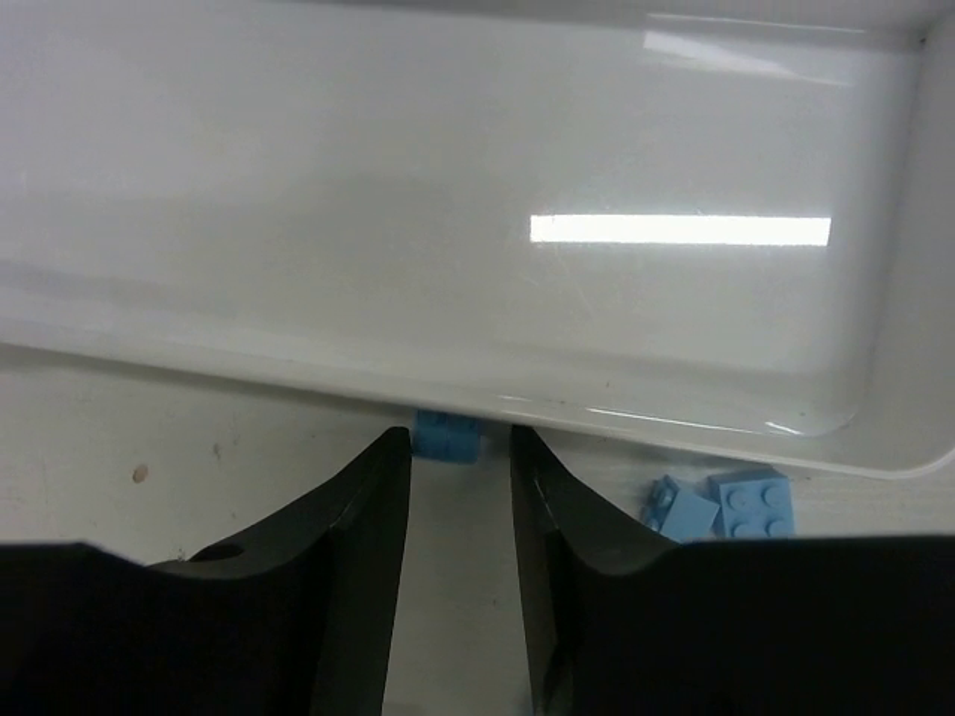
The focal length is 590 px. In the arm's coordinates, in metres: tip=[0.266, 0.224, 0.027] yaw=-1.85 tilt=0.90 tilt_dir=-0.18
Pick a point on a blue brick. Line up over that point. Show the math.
Blue brick: at (754, 498)
Spot straight below the gripper: (460, 438)
Offset right in the image ~ 0.071 m
Offset up in the image ~ -0.014 m
Image right, in the arm's axes = (cos(yaw), sin(yaw)) = (cos(-1.85), sin(-1.85)) = (-0.276, -0.961)
Image up, in the arm's axes = (-sin(yaw), cos(yaw)) = (0.961, -0.276)
Move = offset right * image right + offset up * image up = 0.071 * (-0.276, -0.961) + (-0.014) * (0.961, -0.276) = (-0.033, -0.064) m
Target = tip + move = (0.266, 0.224) + (-0.033, -0.064) = (0.233, 0.160) m
Distance to move = sqrt((-0.033)**2 + (-0.064)**2) = 0.072 m
Lined up before moving (within 0.02 m)? 0.072 >= 0.02, so no
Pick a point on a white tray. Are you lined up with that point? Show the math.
White tray: at (631, 231)
Spot straight below the gripper: (460, 438)
Offset right in the image ~ 0.044 m
Offset up in the image ~ 0.050 m
Image right, in the arm's axes = (cos(yaw), sin(yaw)) = (cos(-1.85), sin(-1.85)) = (-0.276, -0.961)
Image up, in the arm's axes = (-sin(yaw), cos(yaw)) = (0.961, -0.276)
Move = offset right * image right + offset up * image up = 0.044 * (-0.276, -0.961) + 0.050 * (0.961, -0.276) = (0.036, -0.056) m
Target = tip + move = (0.266, 0.224) + (0.036, -0.056) = (0.302, 0.168) m
Distance to move = sqrt(0.036**2 + (-0.056)**2) = 0.067 m
Lined up (within 0.02 m)? 0.067 >= 0.02, so no
